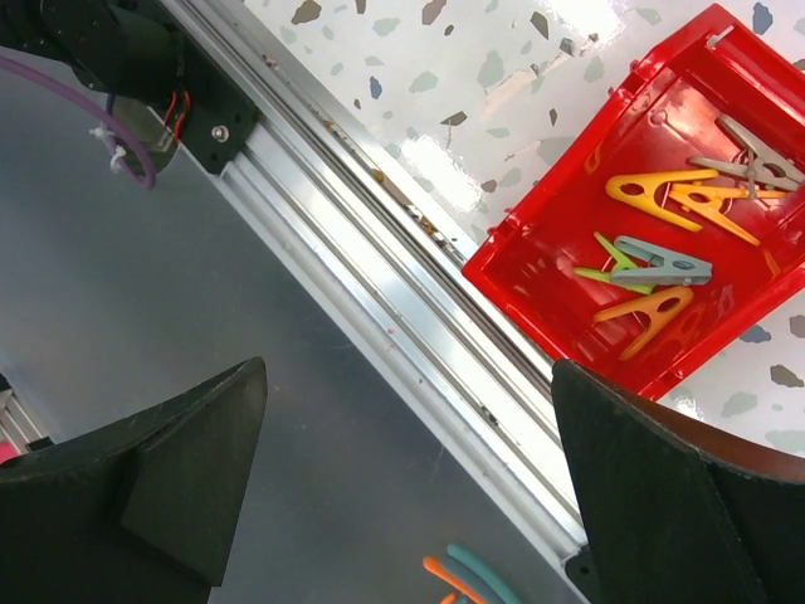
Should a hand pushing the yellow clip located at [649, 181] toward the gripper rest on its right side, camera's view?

yes

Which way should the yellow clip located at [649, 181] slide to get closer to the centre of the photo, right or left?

left

